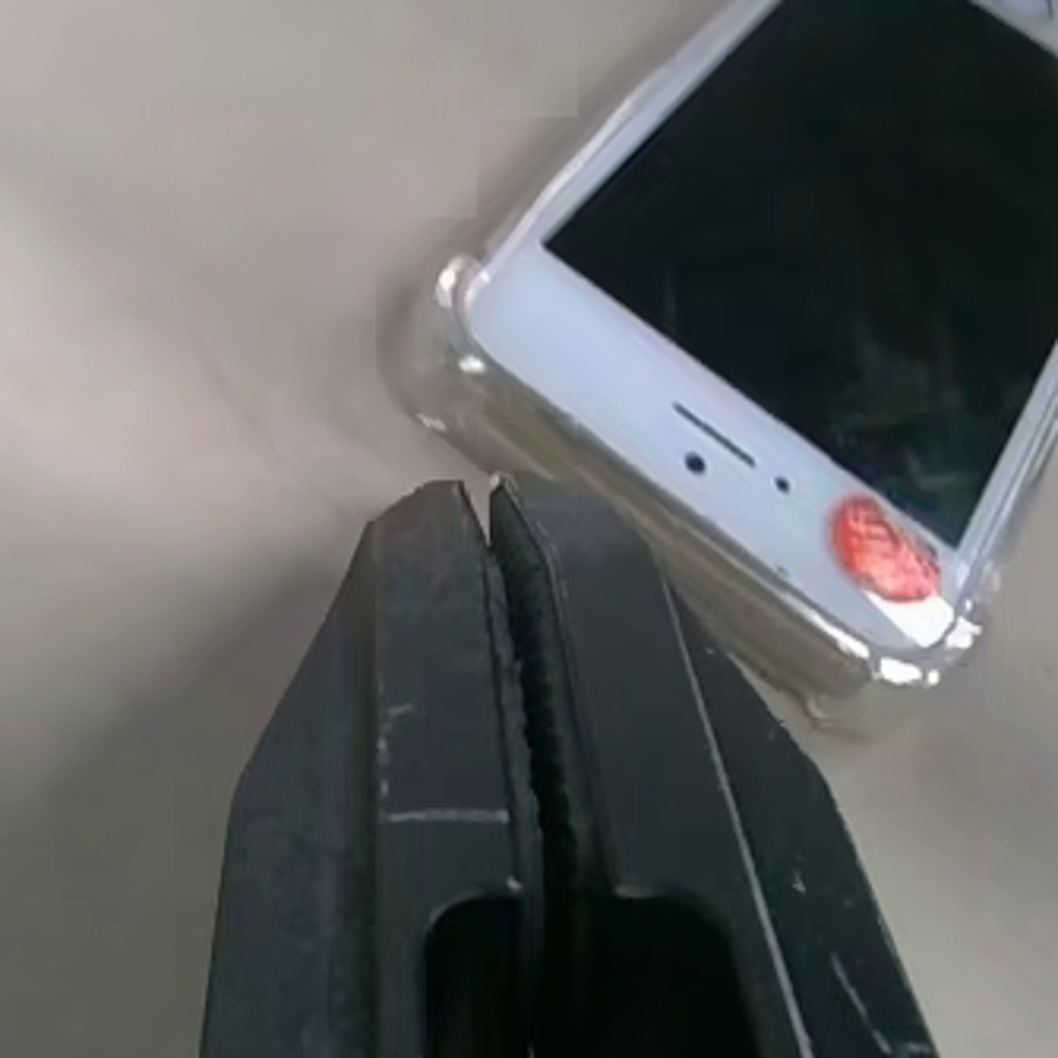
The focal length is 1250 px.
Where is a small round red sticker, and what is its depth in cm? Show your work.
Position in the image: (876, 551)
Opposite edges: (836, 509), (923, 596)
Apparent span = sqrt((923 - 836)**2 + (596 - 509)**2) = 123 px
True span ~ 1.1 cm
Depth = focal length * true span / apparent span = 1250 * 1.1 / 123 = 11.2 cm
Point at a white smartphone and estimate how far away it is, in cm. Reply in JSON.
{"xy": [813, 282], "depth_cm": 13.1}
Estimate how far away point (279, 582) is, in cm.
10.3
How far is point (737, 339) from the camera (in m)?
0.123
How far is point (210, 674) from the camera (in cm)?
9.6
